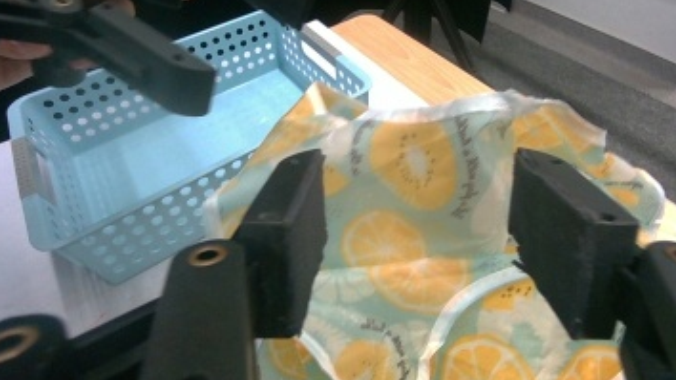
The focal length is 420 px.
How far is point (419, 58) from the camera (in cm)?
59.4
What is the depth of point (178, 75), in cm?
13.1
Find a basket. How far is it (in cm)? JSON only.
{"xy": [121, 163], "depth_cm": 44.8}
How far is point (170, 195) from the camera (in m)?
0.324
